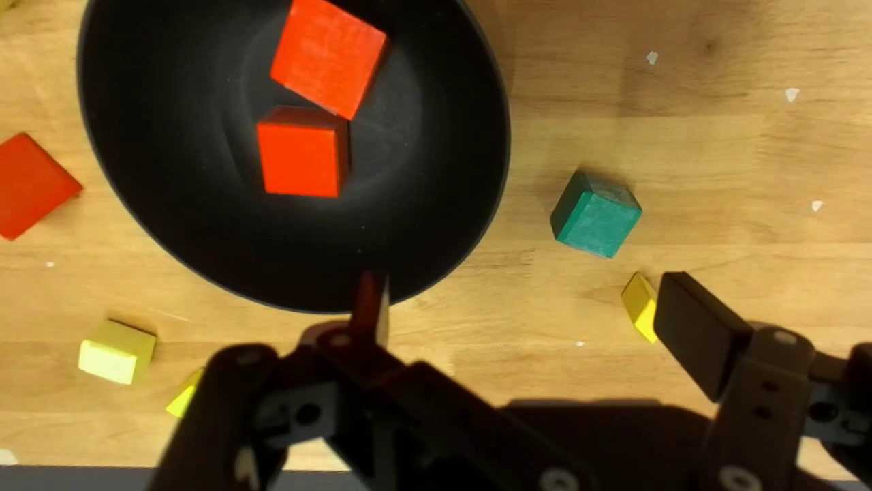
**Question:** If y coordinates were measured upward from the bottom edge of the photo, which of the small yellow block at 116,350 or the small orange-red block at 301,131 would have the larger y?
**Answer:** The small orange-red block.

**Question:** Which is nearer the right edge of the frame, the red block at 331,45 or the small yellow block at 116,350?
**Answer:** The red block.

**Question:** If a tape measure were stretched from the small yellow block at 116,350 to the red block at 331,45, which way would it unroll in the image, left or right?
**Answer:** Right.

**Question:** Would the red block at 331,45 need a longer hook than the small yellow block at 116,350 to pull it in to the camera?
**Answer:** No.

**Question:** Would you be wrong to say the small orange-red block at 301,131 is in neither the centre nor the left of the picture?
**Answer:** Yes.

